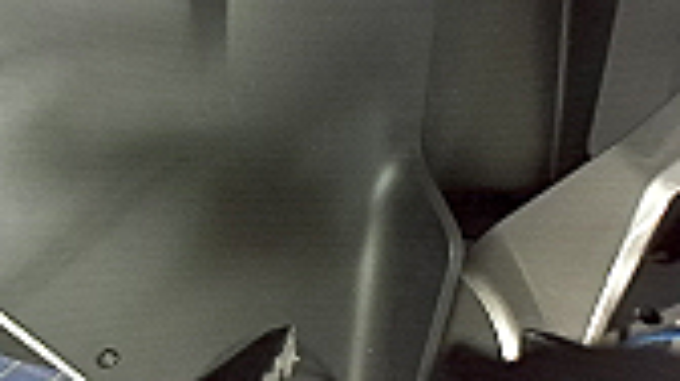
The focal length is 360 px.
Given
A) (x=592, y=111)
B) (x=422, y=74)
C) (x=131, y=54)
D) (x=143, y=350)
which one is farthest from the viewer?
(x=592, y=111)

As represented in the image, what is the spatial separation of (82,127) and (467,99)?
0.829 ft

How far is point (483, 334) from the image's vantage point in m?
0.205

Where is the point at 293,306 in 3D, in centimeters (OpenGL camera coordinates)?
(-2.4, -6.2, -21.3)

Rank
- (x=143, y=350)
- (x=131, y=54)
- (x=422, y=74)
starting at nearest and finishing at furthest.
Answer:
(x=131, y=54)
(x=143, y=350)
(x=422, y=74)

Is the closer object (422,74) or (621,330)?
(621,330)

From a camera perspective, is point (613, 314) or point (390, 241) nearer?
point (613, 314)

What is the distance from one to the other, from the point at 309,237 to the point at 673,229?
0.567 ft

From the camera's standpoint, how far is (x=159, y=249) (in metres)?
0.174

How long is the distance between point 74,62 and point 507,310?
0.234m

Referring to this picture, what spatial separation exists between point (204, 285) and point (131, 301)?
0.033m

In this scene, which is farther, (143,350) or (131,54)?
(143,350)

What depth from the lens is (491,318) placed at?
0.199 meters

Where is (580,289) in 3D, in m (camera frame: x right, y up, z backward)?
(0.118, -0.043, -0.173)

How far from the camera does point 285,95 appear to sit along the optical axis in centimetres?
18.5

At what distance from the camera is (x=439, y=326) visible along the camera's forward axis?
0.715 feet

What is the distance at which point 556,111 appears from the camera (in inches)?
12.87

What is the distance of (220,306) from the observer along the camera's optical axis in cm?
19.4

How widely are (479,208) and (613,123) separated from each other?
14.1 centimetres

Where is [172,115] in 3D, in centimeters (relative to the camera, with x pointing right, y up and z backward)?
(-7.4, 3.9, -16.4)

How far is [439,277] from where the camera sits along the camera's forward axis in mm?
209

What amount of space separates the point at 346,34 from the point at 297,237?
0.113 m

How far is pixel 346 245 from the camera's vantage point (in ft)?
0.713
